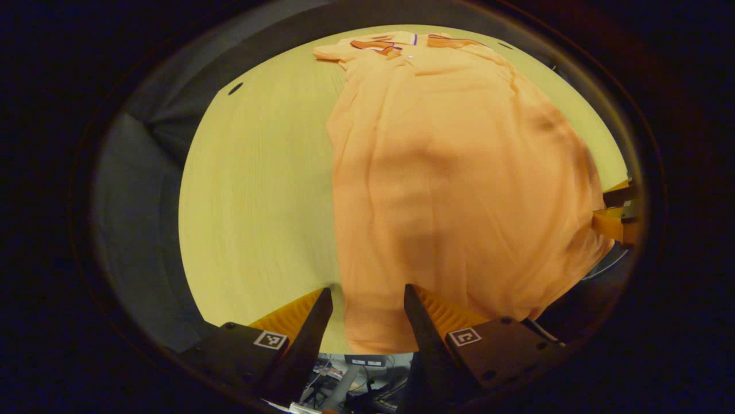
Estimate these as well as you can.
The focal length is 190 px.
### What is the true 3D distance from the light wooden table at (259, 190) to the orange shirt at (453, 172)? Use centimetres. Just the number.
22

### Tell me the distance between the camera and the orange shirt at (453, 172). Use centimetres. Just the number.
16

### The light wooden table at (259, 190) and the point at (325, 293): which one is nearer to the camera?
point at (325, 293)

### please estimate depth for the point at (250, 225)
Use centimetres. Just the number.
19

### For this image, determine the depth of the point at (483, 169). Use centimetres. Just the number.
15

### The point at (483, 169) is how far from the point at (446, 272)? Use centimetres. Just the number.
12

